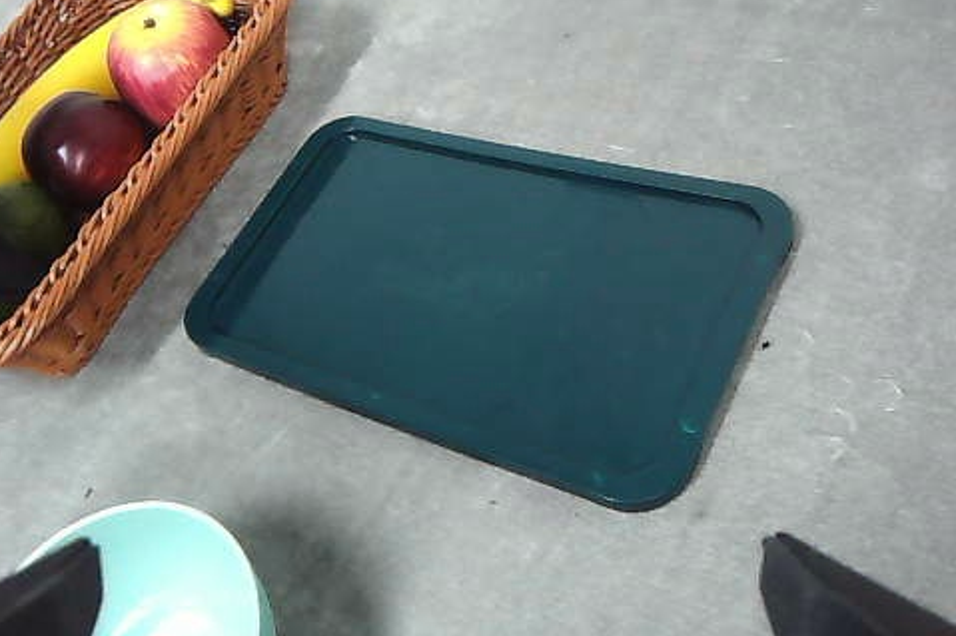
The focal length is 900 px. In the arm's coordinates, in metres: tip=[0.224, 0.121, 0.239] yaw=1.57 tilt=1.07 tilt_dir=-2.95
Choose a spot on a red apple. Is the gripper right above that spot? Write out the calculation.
Red apple: at (166, 52)
Spot straight below the gripper: below the picture
Error right in the picture ≈ -0.188 m
Error up in the picture ≈ 0.368 m
Picture right, in the arm's axes = (cos(yaw), sin(yaw)) = (cos(1.57), sin(1.57)) = (0.001, 1.000)
Picture up, in the arm's axes = (-sin(yaw), cos(yaw)) = (-1.000, 0.001)
Move = error right × picture right + error up × picture up = -0.188 × (0.001, 1.000) + 0.368 × (-1.000, 0.001) = (-0.368, -0.188) m
Target = tip + move = (0.224, 0.121) + (-0.368, -0.188) = (-0.144, -0.067) m
Distance to move = √((-0.368)² + (-0.188)²) = 0.413 m
Lined up (within 0.02 m)? 0.413 ≥ 0.02, so no
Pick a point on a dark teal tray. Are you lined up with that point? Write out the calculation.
Dark teal tray: at (495, 302)
Spot straight below the gripper: below the picture
Error right in the picture ≈ -0.036 m
Error up in the picture ≈ 0.221 m
Picture right, in the arm's axes = (cos(yaw), sin(yaw)) = (cos(1.57), sin(1.57)) = (0.001, 1.000)
Picture up, in the arm's axes = (-sin(yaw), cos(yaw)) = (-1.000, 0.001)
Move = error right × picture right + error up × picture up = -0.036 × (0.001, 1.000) + 0.221 × (-1.000, 0.001) = (-0.221, -0.036) m
Target = tip + move = (0.224, 0.121) + (-0.221, -0.036) = (0.003, 0.085) m
Distance to move = √((-0.221)² + (-0.036)²) = 0.224 m
Lined up (within 0.02 m)? 0.224 ≥ 0.02, so no
